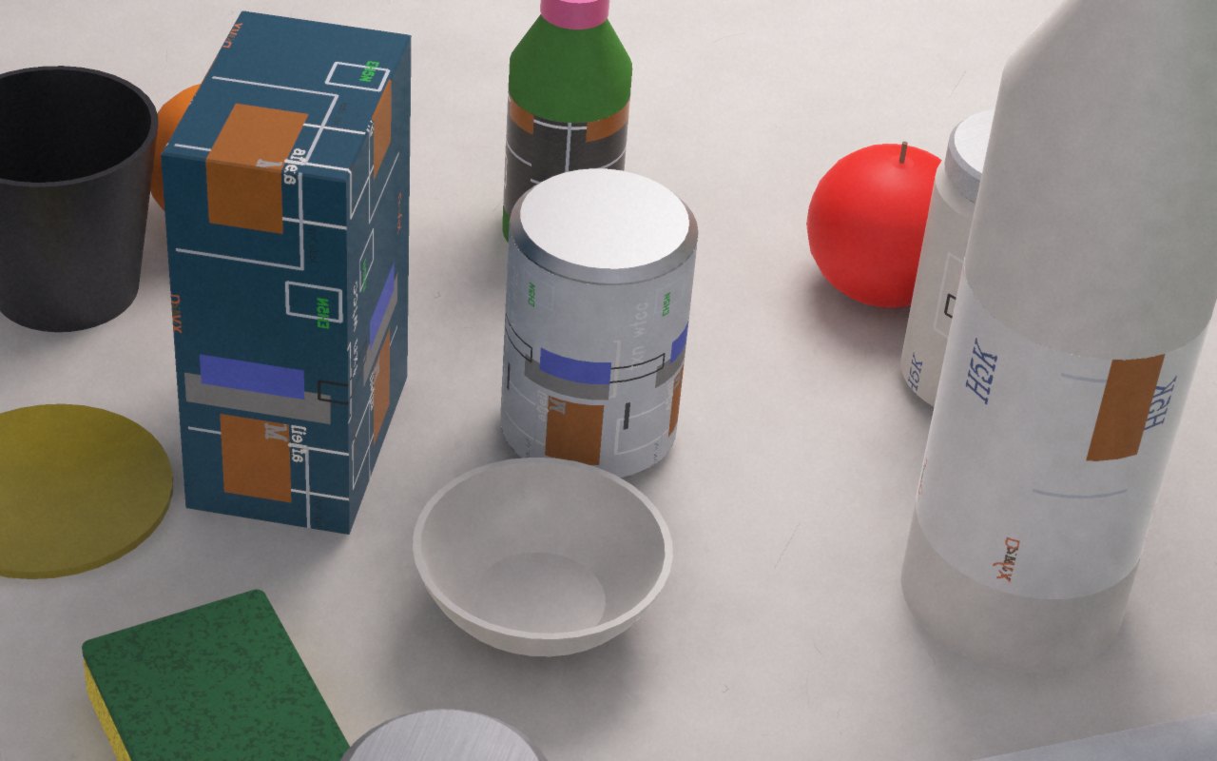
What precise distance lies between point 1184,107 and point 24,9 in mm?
681

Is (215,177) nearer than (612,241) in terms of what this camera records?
Yes

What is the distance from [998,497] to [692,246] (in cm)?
15.7

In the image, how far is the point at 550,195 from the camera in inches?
36.15

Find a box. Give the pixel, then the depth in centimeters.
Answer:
[290,267], 84.0 centimeters

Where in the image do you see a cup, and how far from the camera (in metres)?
(80, 222), 0.961 metres

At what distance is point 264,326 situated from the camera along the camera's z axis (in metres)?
0.860

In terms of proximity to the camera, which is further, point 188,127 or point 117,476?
point 117,476

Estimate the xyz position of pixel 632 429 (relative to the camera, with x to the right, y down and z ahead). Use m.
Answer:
(0.010, 0.020, 0.936)

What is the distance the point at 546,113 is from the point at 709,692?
0.926 feet

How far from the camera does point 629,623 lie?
0.857 metres

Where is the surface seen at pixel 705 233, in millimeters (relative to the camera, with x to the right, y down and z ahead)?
(46, -69, 1092)

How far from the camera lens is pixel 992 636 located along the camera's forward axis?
880 mm

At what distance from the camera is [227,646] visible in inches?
32.91

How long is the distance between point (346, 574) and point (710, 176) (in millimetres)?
321

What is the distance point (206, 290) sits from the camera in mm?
854

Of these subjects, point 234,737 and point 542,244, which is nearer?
point 234,737

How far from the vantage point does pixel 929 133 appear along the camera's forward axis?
1.169 meters

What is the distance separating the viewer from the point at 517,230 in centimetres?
90.2
